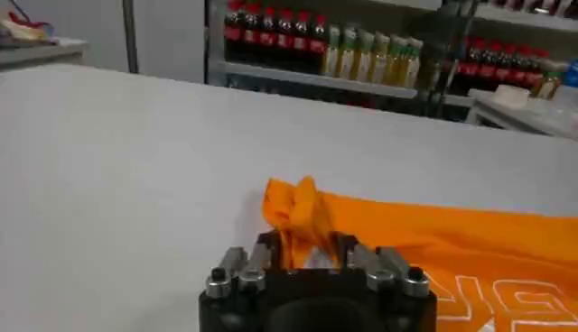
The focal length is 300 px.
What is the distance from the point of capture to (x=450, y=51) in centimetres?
113.9

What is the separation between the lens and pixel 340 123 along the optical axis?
0.435 m

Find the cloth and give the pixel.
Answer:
(299,212)

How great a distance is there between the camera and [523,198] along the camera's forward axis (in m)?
0.309

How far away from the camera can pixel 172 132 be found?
348 millimetres

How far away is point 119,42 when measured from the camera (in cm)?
182.7

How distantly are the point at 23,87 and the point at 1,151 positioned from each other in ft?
0.666

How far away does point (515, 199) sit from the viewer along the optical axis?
305 millimetres

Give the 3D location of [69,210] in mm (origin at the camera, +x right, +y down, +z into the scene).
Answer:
(-161, 30, 216)

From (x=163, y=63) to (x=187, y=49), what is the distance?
18.8 centimetres

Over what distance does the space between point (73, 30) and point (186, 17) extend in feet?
2.333

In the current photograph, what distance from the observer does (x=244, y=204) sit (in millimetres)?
246

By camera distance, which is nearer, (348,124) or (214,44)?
(348,124)

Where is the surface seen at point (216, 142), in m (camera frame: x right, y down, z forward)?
(-0.084, -0.031, 0.339)

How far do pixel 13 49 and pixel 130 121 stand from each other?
62.1 centimetres

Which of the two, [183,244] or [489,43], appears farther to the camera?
[489,43]

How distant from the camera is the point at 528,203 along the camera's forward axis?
302mm

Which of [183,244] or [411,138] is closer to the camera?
[183,244]
